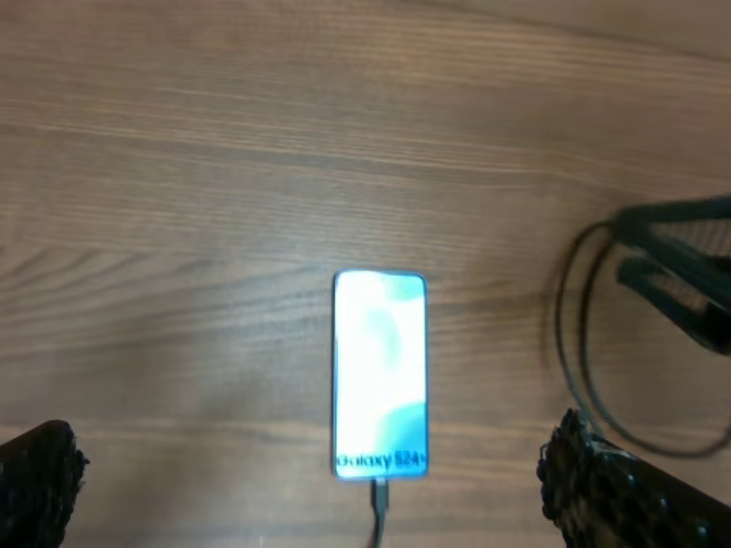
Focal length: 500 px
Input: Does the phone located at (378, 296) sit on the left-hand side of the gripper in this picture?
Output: Nope
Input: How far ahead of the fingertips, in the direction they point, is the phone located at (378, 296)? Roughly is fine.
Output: 27cm
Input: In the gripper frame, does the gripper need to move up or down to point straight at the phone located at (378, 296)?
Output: Down
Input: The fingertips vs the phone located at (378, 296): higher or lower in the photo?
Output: Lower
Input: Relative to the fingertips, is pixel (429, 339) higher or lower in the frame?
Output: Higher
